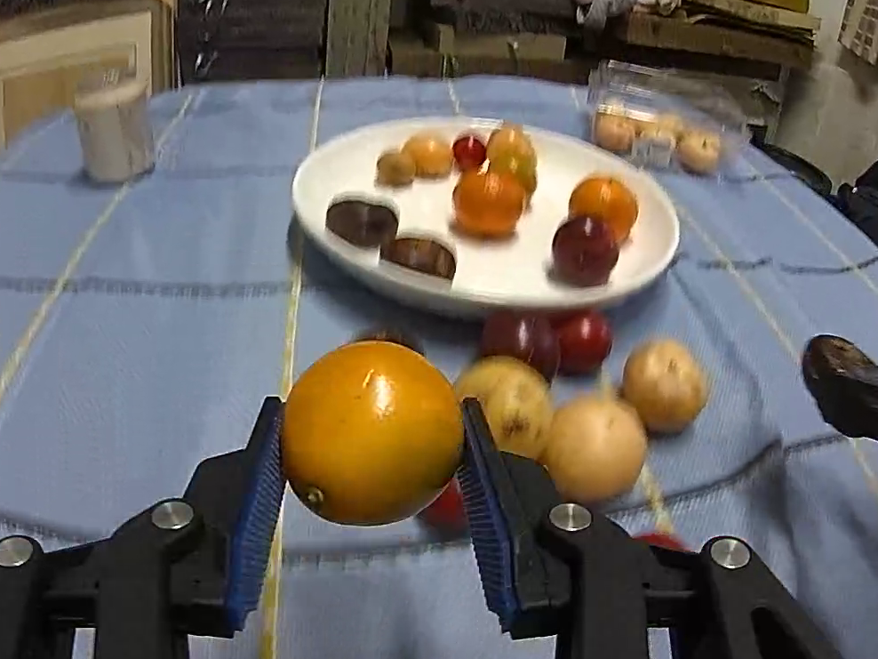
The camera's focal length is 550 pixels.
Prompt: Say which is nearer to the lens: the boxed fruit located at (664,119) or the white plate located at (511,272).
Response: The white plate.

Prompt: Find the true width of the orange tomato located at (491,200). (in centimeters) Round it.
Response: 5 centimeters.

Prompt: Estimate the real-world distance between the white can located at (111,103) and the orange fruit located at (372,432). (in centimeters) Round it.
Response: 40 centimeters.

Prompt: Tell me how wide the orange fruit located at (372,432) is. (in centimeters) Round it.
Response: 4 centimeters.

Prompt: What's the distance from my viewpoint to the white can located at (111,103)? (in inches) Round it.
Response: 16 inches.

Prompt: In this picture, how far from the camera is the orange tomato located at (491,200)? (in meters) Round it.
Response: 0.33 meters.

